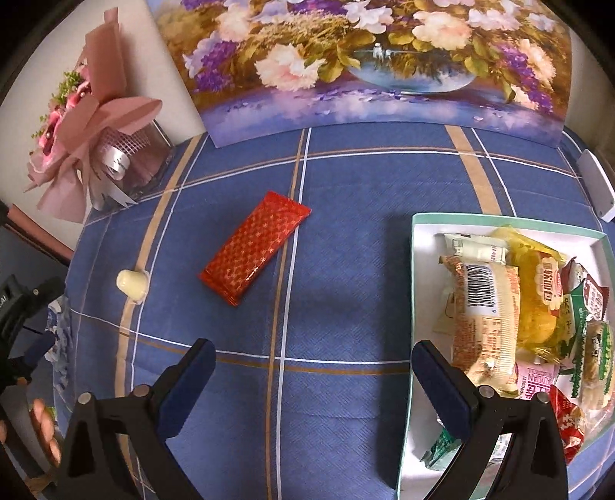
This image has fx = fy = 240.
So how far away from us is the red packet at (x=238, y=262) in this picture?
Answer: The red packet at (x=238, y=262) lies at roughly 219 millimeters from the camera.
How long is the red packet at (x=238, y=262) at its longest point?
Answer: At full length, the red packet at (x=238, y=262) measures close to 120 millimeters.
